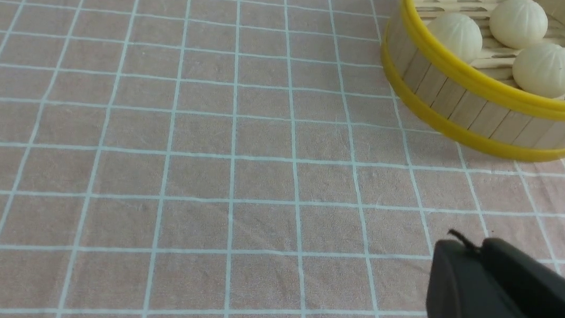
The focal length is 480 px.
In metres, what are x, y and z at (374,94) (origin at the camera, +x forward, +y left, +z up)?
(0.430, -0.084, 0.059)

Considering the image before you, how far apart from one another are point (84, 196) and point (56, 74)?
0.400 feet

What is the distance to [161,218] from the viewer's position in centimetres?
32.5

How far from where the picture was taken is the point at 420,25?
0.392m

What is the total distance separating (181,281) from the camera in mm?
302

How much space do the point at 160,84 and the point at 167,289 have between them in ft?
0.582

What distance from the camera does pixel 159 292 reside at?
11.64 inches

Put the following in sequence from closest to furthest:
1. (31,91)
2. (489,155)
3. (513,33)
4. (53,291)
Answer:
(53,291) < (31,91) < (489,155) < (513,33)

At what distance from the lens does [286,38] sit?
45.8cm

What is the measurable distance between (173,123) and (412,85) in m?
0.206

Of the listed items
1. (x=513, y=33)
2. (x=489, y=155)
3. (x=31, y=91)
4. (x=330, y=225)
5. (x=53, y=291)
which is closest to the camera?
(x=53, y=291)

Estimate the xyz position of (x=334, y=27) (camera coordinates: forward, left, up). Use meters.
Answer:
(0.480, -0.053, 0.132)

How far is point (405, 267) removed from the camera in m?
0.330

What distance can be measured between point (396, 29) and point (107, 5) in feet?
0.882

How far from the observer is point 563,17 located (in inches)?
19.18

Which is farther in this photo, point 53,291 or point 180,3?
point 180,3

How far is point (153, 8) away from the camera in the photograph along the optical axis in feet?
1.496

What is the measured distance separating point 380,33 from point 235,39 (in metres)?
0.150

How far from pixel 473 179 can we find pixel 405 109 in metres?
0.085

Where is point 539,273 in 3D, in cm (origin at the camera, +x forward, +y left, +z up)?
(9.9, -5.3, -2.4)

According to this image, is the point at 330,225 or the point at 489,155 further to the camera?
the point at 489,155

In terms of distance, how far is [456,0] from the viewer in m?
0.492

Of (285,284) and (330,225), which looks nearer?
(285,284)
